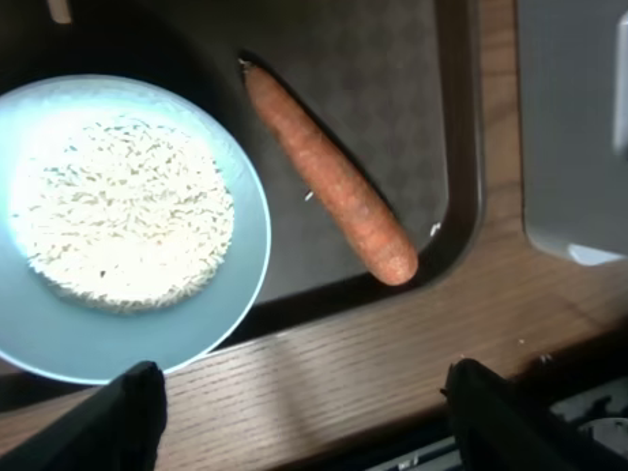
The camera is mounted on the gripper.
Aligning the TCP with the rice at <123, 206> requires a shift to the left.
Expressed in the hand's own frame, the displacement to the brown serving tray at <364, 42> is 30 mm to the right, 58 mm up and 159 mm forward.
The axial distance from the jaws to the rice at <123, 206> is 103 mm.
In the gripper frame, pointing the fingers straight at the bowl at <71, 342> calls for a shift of 97 mm to the left and 53 mm down.
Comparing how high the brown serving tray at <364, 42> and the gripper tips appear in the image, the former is higher.
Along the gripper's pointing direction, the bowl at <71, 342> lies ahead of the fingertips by 74 mm.
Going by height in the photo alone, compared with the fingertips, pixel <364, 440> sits lower.
